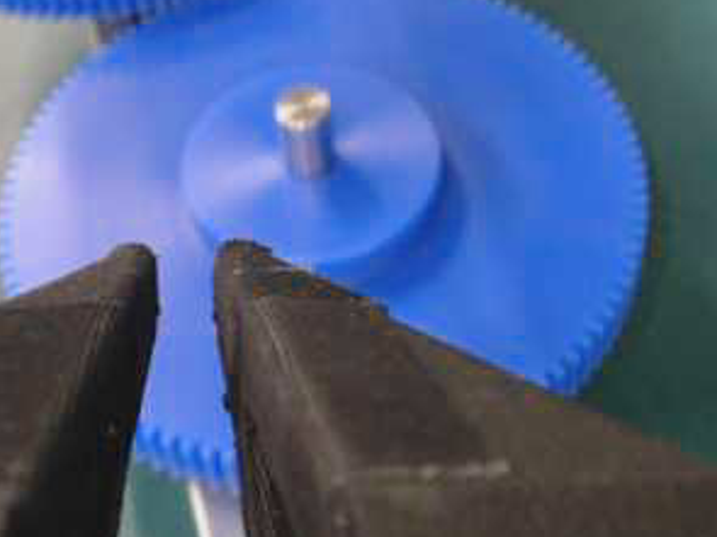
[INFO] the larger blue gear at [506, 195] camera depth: 0.357 m.
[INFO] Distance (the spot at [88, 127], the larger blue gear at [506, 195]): 0.102 m.
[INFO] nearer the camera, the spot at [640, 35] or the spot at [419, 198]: The spot at [419, 198].
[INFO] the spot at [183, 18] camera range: 0.399 m.
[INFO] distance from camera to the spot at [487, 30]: 0.389 m.
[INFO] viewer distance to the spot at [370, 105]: 0.362 m.
